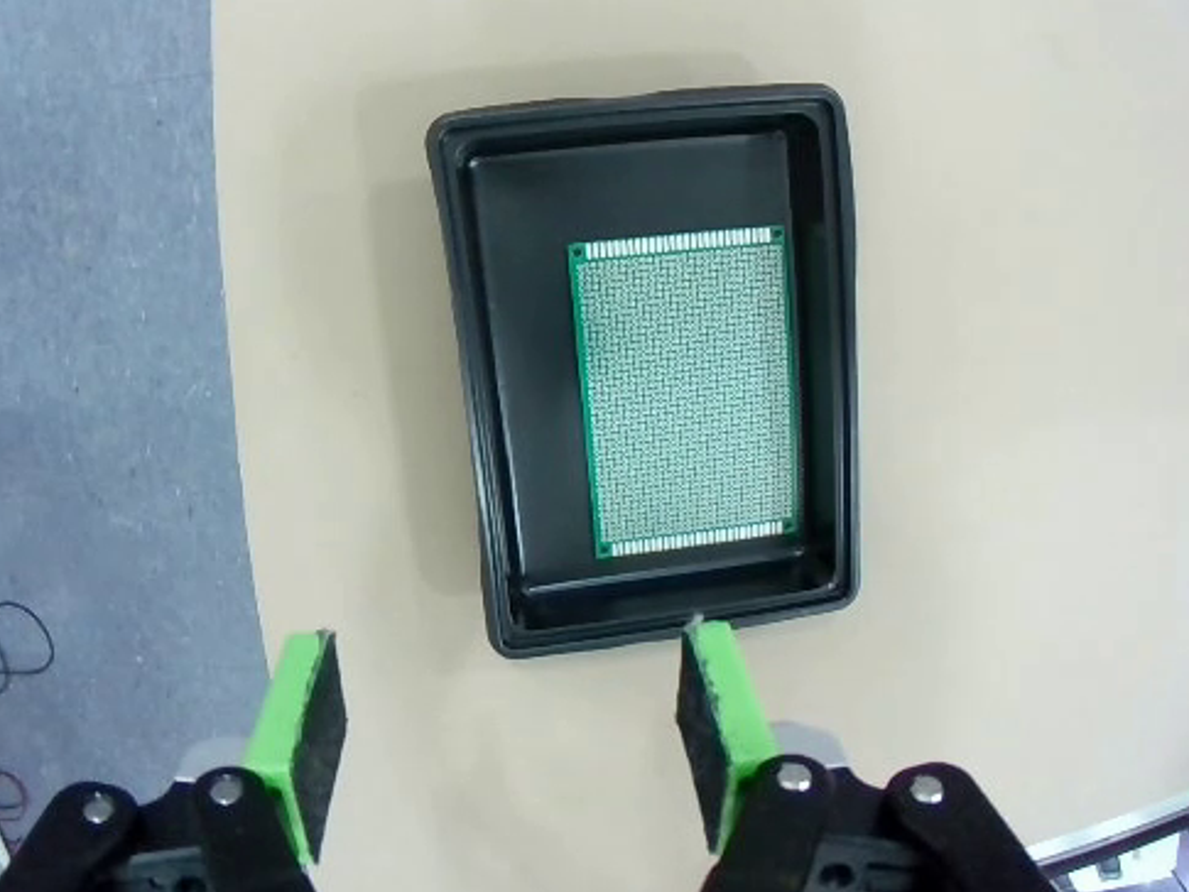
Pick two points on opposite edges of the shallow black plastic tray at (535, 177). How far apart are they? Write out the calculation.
True size ≈ 13.3 cm
Opposite edges: (464, 387), (851, 338)
Size in pixels = √((851 - 464)² + (387 - 338)²) = 390 px
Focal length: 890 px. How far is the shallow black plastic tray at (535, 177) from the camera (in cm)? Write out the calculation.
Depth = focal length · true size / size in pixels = 890 · 13.3 / 390 = 30.4 cm
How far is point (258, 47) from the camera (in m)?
0.29
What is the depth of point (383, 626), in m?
0.34
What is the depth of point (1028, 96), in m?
0.30
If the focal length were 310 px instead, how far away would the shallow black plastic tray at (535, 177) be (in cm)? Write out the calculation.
Depth = focal length · true size / size in pixels = 310 · 13.3 / 390 = 10.6 cm
